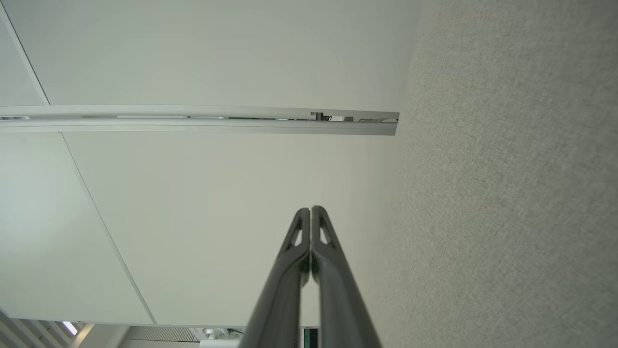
Q: Next: depth of pixel [190, 177] minus depth of pixel [522, 97].
A: ~23.9 in
Q: Next: depth of pixel [133, 152] minus depth of pixel [511, 100].
A: ~22.2 in
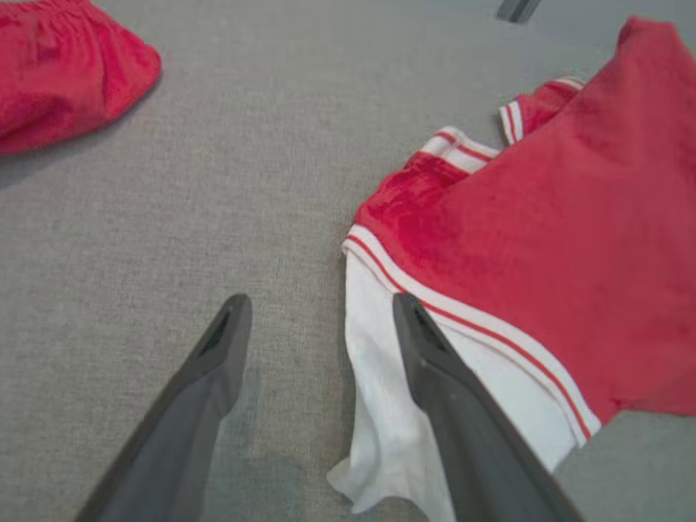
Q: Next: depth of pixel [450, 70] minus depth of pixel [553, 287].
A: ~4.4 in
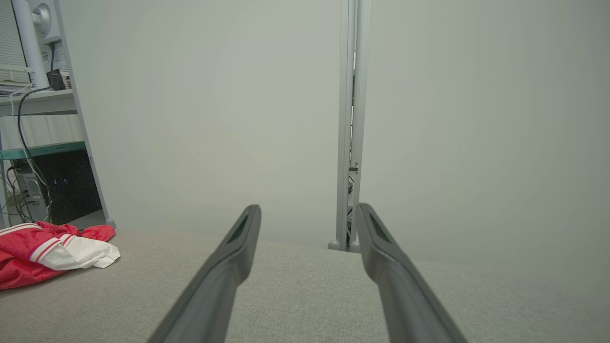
Q: Next: depth of pixel [55, 28] minus depth of pixel [180, 124].
A: ~5.6 in
